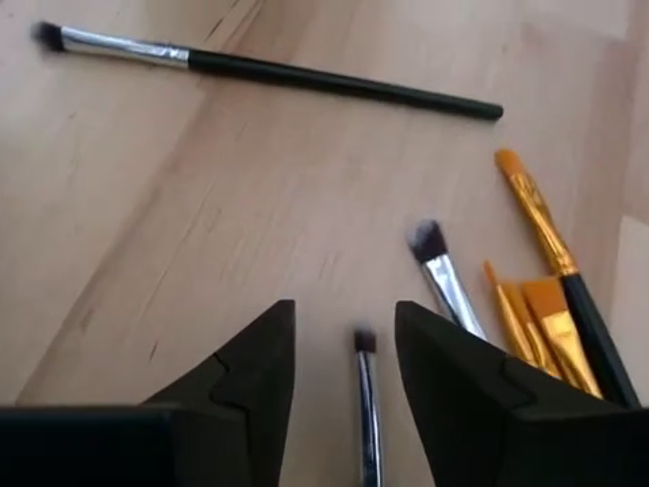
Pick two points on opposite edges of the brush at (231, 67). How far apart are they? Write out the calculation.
Actual size: about 16.1 cm
Edges: (33, 34), (502, 114)
Apparent size = sqrt((502 - 33)^2 + (114 - 34)^2) = 476 px
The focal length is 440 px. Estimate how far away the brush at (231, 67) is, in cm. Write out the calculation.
Distance from the camera = focal length * actual size / apparent size = 440 * 16.1 / 476 = 14.9 cm
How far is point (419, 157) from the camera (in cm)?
14.3
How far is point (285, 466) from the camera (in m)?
0.105
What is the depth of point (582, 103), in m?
0.160
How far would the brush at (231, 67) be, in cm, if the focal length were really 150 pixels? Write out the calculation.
Distance from the camera = focal length * actual size / apparent size = 150 * 16.1 / 476 = 5.1 cm
